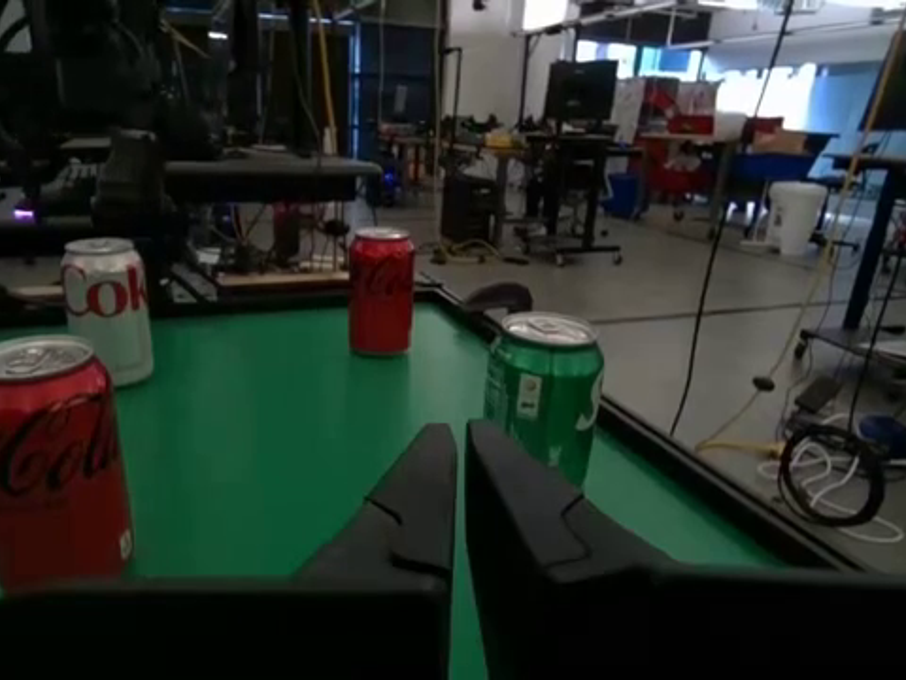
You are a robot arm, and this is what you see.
(1) In order to align with the green can, should the arm translate left or right?
Solution: Should be right.
(2) How far ahead, along the approach direction, is the green can from the gripper fingers (metres)?
Solution: 0.211 m more.
